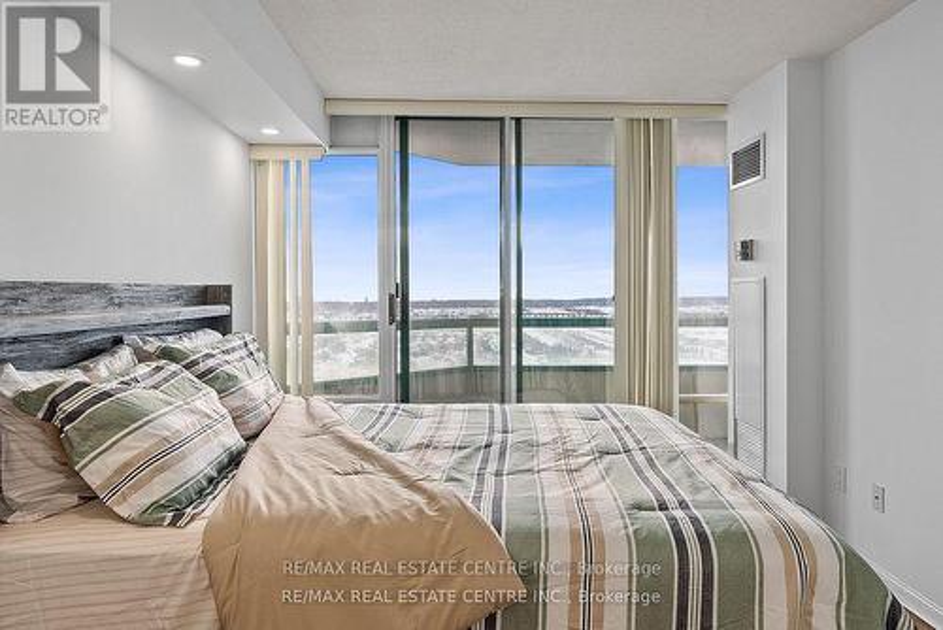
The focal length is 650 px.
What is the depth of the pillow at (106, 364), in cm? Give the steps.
Edges: (84, 375), (134, 351)
Actual size ~ 17.8 cm
Apparent size = sqrt((134 - 84)**2 + (375 - 351)**2) = 55 px
Depth = focal length * actual size / apparent size = 650 * 17.8 / 55 = 210.4 cm
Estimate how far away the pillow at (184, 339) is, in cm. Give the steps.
Edges: (123, 343), (222, 334)
Actual size ~ 39.2 cm
Apparent size = sqrt((222 - 123)**2 + (343 - 334)**2) = 99 px
Depth = focal length * actual size / apparent size = 650 * 39.2 / 99 = 257.4 cm
